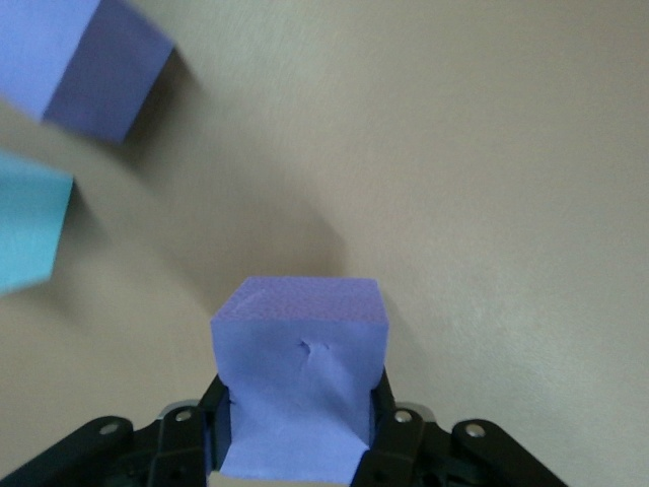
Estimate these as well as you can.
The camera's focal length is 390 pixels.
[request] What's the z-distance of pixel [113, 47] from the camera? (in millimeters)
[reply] roughly 166 millimeters
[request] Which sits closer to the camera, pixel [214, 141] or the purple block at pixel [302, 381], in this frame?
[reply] the purple block at pixel [302, 381]
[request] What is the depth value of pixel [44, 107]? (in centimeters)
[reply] roughly 15.3 centimeters
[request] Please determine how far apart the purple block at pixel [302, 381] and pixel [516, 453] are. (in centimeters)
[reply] roughly 6.5 centimeters
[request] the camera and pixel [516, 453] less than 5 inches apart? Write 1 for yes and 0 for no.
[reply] 1
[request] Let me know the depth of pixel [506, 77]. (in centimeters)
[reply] roughly 20.1 centimeters
